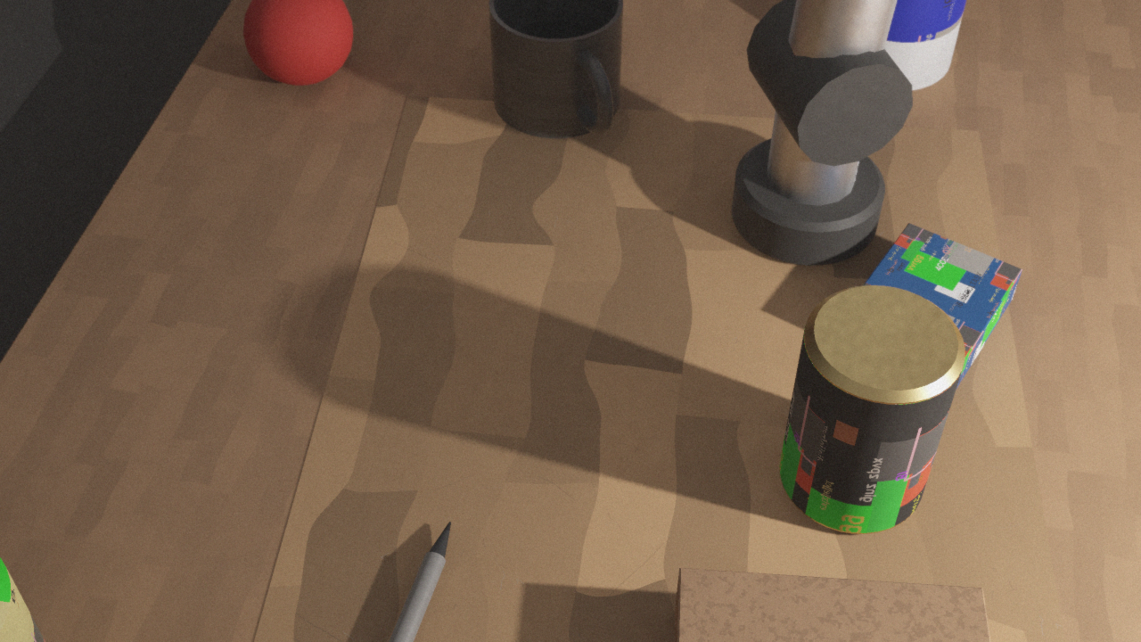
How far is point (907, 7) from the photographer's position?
2.949 ft

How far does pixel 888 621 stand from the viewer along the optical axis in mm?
624

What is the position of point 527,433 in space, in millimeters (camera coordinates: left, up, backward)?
(23, -60, -742)

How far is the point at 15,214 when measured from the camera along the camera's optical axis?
3.330 feet

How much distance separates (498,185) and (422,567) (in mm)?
293

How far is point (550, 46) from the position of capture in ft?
2.817

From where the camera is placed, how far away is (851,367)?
629 millimetres

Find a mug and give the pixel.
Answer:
(556, 69)

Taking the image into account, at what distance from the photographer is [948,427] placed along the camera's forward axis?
746 millimetres

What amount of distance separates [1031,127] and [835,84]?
25.0cm

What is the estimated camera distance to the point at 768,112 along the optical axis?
932 mm

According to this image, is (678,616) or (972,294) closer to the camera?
(678,616)

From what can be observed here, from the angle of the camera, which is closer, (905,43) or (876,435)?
(876,435)

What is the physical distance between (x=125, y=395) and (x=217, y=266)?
10.6cm

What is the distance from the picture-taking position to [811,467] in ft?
2.218

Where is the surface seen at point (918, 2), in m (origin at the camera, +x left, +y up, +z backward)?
(-0.224, 0.205, -0.896)

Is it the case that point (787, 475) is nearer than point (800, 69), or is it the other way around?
point (787, 475)

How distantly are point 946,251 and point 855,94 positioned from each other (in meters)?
0.119
